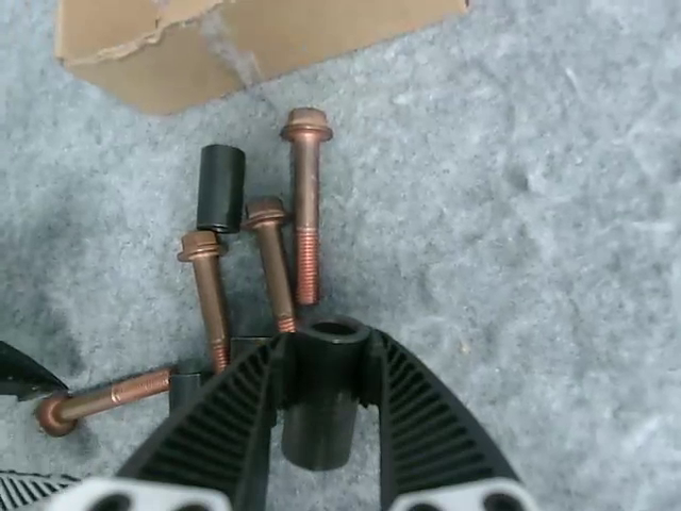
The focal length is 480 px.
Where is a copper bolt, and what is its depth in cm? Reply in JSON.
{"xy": [305, 130], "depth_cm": 18.2}
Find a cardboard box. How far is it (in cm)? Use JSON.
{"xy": [166, 55], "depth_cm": 18.2}
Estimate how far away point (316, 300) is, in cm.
18.4
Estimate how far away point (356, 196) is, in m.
0.19
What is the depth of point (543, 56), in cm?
16.6
